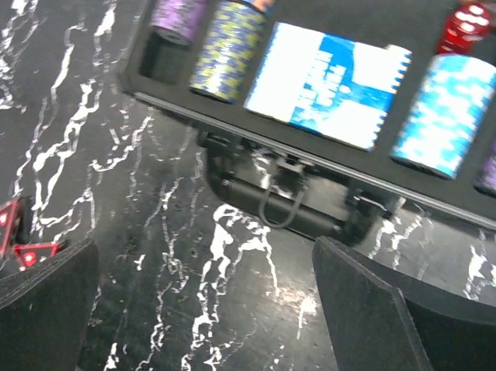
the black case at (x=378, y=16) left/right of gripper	Right.
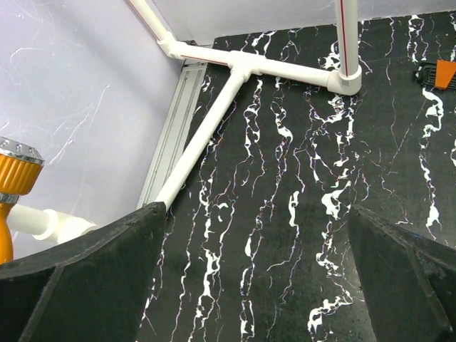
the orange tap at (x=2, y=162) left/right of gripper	Left.
